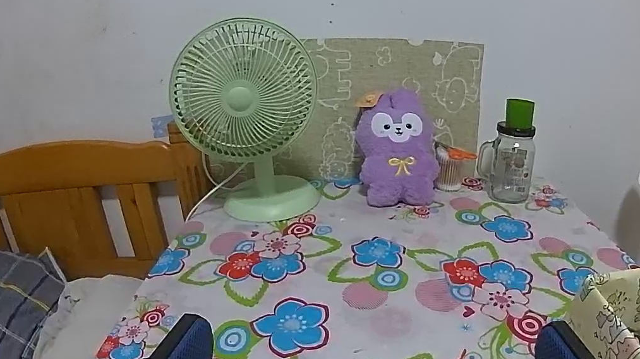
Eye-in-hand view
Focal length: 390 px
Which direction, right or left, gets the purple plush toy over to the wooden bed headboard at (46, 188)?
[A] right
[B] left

[B]

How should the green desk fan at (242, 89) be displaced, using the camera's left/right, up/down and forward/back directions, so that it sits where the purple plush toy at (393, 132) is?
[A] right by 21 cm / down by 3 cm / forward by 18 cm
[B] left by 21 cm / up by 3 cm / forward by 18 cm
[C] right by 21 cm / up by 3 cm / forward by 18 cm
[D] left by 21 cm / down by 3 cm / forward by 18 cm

[A]

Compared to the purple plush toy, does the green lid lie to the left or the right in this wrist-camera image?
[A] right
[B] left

[A]

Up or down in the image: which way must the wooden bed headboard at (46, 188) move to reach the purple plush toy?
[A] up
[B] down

[A]

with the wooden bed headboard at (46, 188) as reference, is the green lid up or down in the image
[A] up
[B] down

[A]

